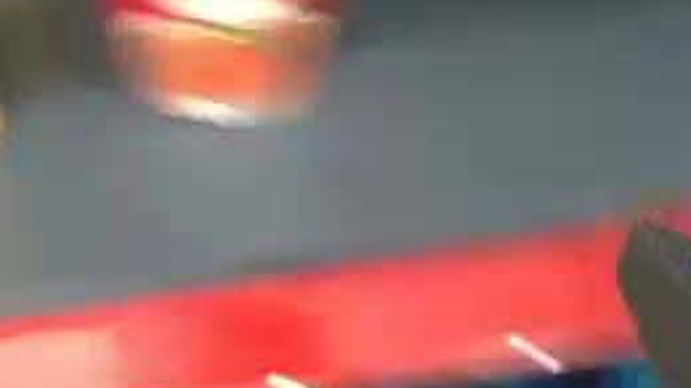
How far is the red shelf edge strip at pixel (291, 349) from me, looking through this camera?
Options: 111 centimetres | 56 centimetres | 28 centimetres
28 centimetres
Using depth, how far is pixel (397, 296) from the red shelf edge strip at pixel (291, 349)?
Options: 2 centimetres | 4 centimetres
4 centimetres
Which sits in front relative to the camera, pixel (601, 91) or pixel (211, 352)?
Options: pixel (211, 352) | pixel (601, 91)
pixel (211, 352)
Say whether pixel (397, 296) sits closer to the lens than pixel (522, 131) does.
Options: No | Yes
Yes
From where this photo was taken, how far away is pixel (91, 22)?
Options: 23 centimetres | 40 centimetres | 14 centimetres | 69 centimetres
40 centimetres
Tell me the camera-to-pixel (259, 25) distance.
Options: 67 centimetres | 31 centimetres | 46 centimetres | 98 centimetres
31 centimetres
